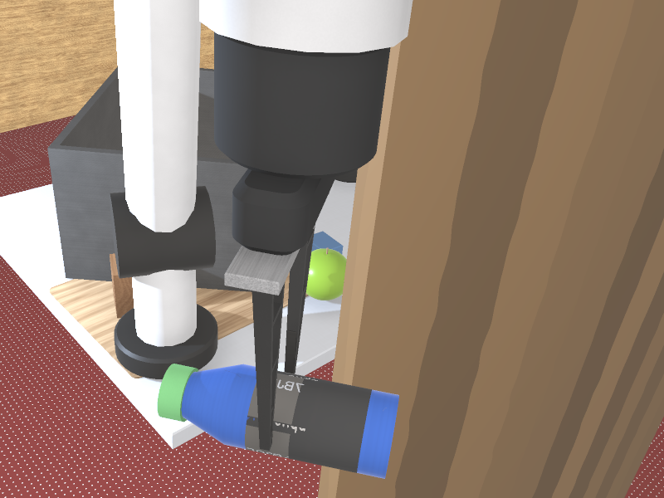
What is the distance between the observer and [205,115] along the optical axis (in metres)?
1.338

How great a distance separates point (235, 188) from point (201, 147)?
1.144m

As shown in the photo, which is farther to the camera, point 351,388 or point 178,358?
point 178,358

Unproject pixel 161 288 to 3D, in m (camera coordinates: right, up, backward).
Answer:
(-0.212, -0.049, -0.857)

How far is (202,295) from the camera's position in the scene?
3.500 ft

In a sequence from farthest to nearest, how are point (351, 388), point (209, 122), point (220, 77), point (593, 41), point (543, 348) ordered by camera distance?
point (209, 122), point (543, 348), point (593, 41), point (351, 388), point (220, 77)

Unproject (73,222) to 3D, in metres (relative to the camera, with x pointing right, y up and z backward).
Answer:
(-0.382, 0.040, -1.018)

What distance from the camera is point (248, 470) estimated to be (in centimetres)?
185.1

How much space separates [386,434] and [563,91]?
0.315 m

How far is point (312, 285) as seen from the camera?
104.2 cm

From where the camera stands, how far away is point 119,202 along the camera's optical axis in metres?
0.806

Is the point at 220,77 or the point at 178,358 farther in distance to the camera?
the point at 178,358

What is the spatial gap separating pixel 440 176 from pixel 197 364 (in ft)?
1.824

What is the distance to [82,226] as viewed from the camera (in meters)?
1.021

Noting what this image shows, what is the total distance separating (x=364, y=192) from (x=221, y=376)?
14.4cm

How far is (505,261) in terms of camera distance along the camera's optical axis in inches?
23.41

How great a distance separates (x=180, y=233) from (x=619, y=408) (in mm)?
844

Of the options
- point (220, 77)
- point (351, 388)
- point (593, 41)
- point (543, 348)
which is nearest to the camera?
point (220, 77)

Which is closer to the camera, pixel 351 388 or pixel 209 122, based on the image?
pixel 351 388

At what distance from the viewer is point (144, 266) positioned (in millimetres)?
820

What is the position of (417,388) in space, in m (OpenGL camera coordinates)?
(0.072, -0.118, -0.585)

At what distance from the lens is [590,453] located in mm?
1210

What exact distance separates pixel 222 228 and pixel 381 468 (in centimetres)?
71.0
